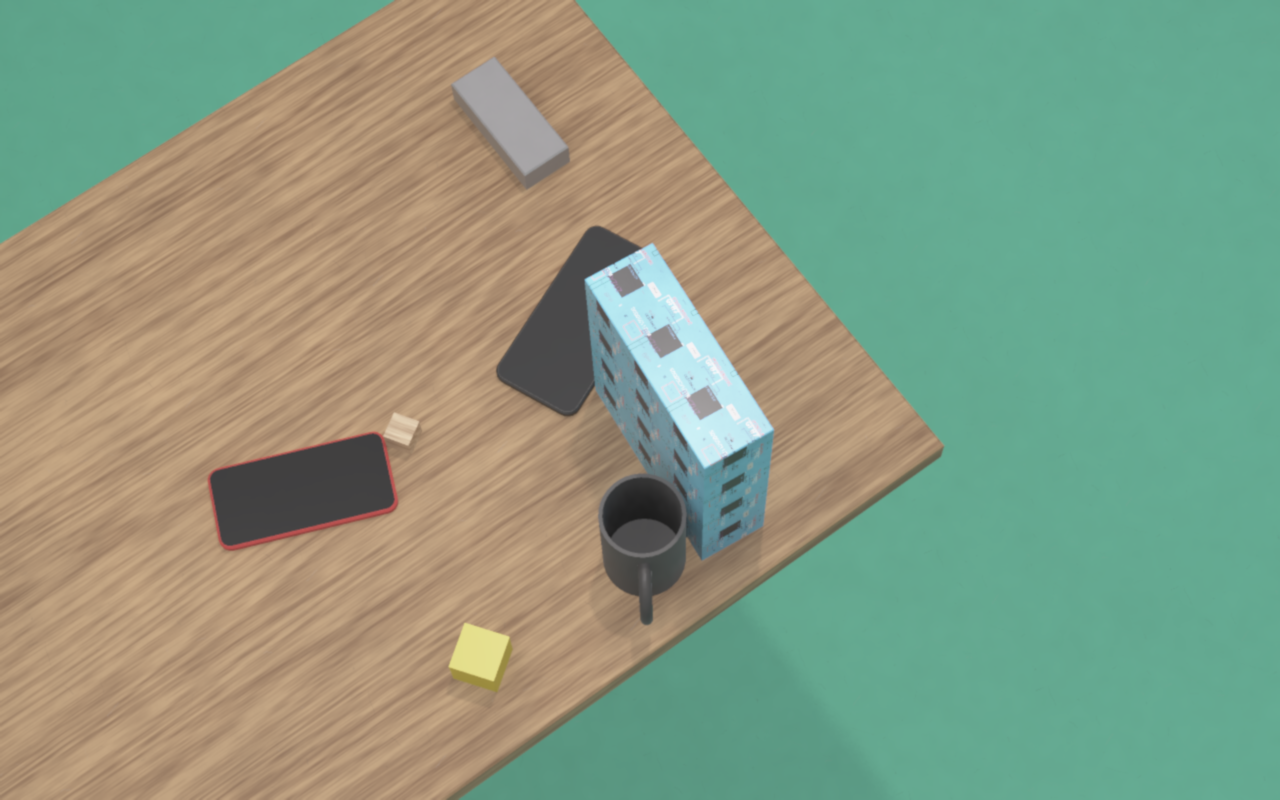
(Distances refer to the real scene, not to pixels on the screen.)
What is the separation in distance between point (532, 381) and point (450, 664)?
0.818 ft

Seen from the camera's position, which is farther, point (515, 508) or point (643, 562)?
point (515, 508)

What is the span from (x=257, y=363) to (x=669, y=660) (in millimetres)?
783

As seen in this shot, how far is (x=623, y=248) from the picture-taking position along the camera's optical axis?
5.921 ft

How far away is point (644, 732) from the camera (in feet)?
7.810

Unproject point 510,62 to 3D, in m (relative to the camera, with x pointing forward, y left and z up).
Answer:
(1.880, 0.112, 0.291)

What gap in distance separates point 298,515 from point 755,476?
1.245 ft

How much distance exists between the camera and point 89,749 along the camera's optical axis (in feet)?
5.472

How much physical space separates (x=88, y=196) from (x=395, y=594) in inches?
17.49

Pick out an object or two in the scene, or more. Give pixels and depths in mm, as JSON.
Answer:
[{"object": "cube", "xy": [481, 657], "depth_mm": 1651}, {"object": "phone", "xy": [302, 491], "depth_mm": 1732}]

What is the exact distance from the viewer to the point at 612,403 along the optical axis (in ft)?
5.659

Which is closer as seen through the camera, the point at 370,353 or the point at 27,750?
the point at 27,750

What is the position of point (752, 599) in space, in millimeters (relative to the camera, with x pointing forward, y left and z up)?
(2433, -125, -223)

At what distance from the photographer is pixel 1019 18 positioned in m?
2.698

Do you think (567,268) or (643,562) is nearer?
(643,562)

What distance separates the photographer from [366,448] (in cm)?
174.4

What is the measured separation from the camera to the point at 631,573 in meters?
1.650

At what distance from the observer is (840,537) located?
245.8cm
